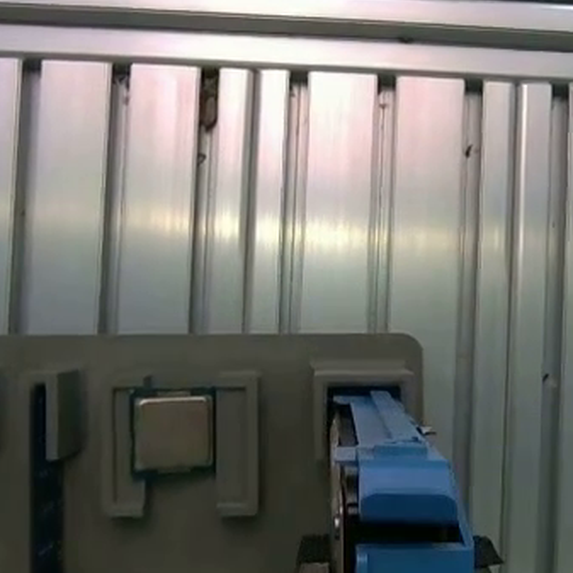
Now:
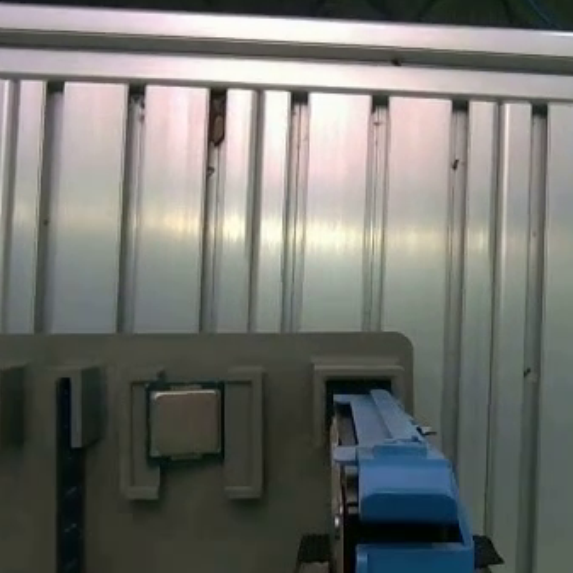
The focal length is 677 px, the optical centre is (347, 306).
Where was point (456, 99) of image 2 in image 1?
[469, 79]
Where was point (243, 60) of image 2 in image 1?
[238, 37]
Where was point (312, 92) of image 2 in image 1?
[312, 71]
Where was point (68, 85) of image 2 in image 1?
[46, 64]
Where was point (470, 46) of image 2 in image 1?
[484, 22]
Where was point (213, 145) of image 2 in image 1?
[204, 129]
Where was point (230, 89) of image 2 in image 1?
[223, 68]
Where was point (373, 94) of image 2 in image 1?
[378, 73]
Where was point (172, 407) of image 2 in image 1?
[159, 415]
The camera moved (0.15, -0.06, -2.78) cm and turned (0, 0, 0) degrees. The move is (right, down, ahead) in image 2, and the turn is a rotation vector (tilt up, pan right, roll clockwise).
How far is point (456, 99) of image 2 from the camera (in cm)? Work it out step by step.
Same point in image 1: (469, 79)
Lens distortion: small
Without the rotation = (469, 79) rotated by (0, 0, 0) degrees = (469, 79)
Shift in y = 79 - 99 = -20 px
Pixels from centre = 79 - 306 = -227 px
Depth = (focal length × move down - pixels from centre × move ahead) / shift = (677 × (-0.06) - (-227) × (-2.78)) / (-20) = (-40.62 - 631.06) / (-20) = -671.68 / (-20) = 33.6 cm
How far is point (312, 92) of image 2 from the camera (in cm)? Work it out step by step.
Same point in image 1: (312, 71)
Lens distortion: small
Without the rotation = (312, 71) rotated by (0, 0, 0) degrees = (312, 71)
Shift in y = 71 - 92 = -21 px
Pixels from centre = 71 - 306 = -235 px
Depth = (focal length × move down - pixels from centre × move ahead) / shift = (677 × (-0.06) - (-235) × (-2.78)) / (-21) = (-40.62 - 653.3) / (-21) = -693.92 / (-21) = 33.0 cm
